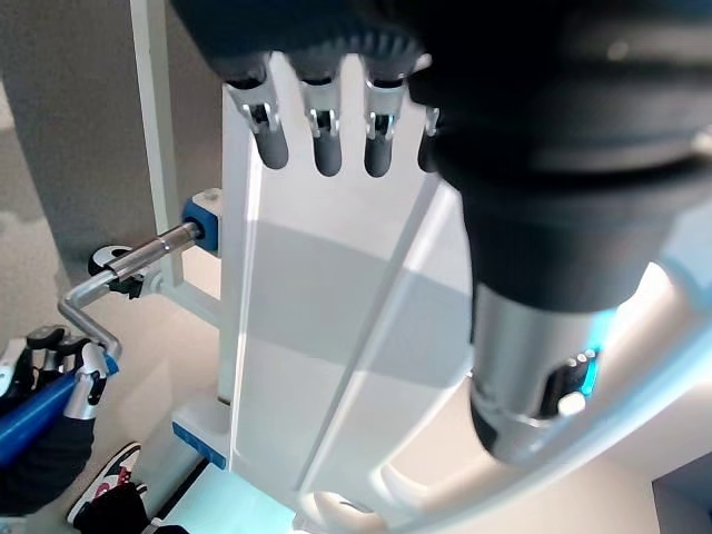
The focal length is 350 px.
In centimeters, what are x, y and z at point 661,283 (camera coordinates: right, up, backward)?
(16.0, 0.2, -18.6)

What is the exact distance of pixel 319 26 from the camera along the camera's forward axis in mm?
63

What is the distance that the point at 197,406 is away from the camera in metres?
0.507

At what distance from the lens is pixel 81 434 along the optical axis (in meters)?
0.238

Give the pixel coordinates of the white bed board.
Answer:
(324,335)

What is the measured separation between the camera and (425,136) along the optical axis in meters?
0.176

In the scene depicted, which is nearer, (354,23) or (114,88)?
(354,23)

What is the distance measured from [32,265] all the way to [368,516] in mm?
635

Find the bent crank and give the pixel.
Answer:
[124, 268]

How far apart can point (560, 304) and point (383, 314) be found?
0.603 feet

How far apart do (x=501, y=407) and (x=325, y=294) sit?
0.188 metres

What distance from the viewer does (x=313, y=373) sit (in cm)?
30.9

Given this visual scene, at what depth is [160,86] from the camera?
0.451m

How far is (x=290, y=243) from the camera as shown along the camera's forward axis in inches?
10.01

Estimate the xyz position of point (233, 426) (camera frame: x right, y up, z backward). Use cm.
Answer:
(-15.9, -17.2, -42.5)

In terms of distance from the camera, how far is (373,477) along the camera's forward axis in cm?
34.6

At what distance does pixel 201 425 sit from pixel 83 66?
0.538m

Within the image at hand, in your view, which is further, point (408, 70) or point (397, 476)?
point (397, 476)

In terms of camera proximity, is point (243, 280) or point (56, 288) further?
point (56, 288)
